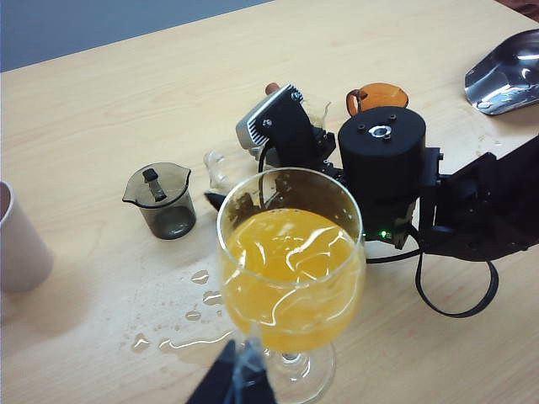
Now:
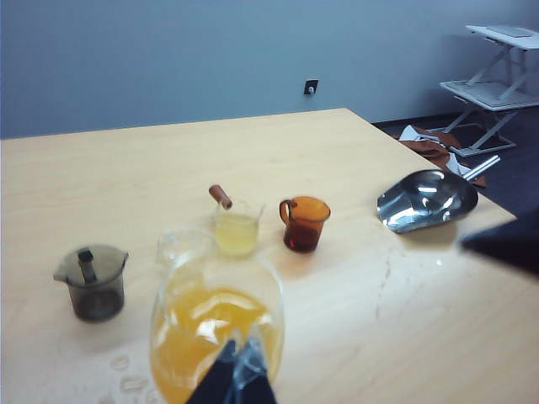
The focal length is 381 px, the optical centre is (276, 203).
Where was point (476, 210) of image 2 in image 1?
out of view
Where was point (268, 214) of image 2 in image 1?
[334, 110]
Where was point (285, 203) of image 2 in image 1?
[353, 94]
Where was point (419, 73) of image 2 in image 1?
out of view
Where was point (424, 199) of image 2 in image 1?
[524, 70]
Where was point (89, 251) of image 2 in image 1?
[153, 169]
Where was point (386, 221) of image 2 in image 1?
[475, 103]
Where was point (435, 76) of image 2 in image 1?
out of view
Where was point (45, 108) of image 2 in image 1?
[91, 17]
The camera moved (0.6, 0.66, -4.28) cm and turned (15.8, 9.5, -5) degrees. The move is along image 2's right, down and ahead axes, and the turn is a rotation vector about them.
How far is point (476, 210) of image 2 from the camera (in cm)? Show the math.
In image 1: out of view, so can't triangulate
Depth by eye ≈ 69.7 cm
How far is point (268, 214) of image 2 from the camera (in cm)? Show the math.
In image 1: (334, 110)
Lens distortion: small
Corrected for the turn = (334, 110) rotated by (-15.8, -9.5, 5) degrees = (272, 220)
Shift in y = 220 − 214 = 6 px, too small to triangulate
Depth by eye ≈ 59.3 cm
